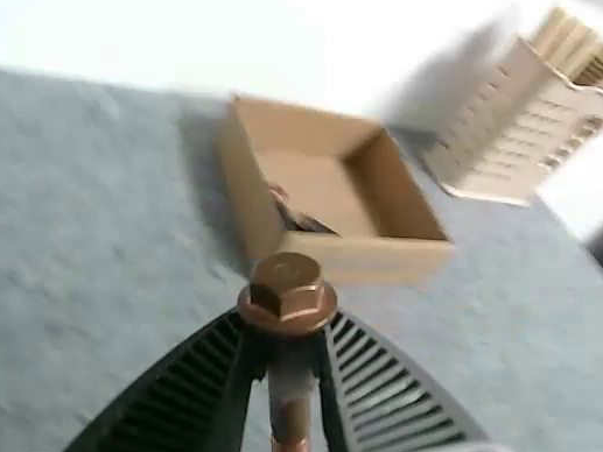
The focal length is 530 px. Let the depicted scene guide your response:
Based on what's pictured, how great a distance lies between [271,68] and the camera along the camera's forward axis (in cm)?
48.0

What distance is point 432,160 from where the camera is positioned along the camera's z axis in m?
0.590

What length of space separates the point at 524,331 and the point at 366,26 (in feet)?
1.018

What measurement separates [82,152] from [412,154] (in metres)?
0.368

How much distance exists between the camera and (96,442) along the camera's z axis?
85 mm

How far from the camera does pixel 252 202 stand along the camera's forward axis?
37.2cm

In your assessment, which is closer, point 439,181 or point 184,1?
point 184,1

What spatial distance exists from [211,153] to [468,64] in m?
0.307

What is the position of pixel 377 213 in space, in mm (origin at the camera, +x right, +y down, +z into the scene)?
(70, -11, 484)

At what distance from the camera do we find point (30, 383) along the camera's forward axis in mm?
255

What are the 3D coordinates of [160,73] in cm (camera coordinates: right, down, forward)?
(-11.8, -12.7, 44.3)

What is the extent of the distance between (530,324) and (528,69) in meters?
0.234

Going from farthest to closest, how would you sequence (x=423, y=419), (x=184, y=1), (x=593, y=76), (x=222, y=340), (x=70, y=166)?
(x=593, y=76)
(x=184, y=1)
(x=70, y=166)
(x=222, y=340)
(x=423, y=419)

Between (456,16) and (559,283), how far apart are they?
0.963 ft

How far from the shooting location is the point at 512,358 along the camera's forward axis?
0.437 meters

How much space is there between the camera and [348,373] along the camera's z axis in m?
0.101

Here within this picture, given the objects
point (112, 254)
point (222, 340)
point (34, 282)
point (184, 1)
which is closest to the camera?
point (222, 340)

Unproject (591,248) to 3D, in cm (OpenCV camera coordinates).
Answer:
(60.8, 4.8, 110.2)

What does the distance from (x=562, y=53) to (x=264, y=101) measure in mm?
303

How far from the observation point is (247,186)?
0.380 metres

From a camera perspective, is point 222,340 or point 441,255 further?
point 441,255

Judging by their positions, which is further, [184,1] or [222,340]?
[184,1]

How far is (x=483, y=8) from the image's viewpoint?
51.6cm
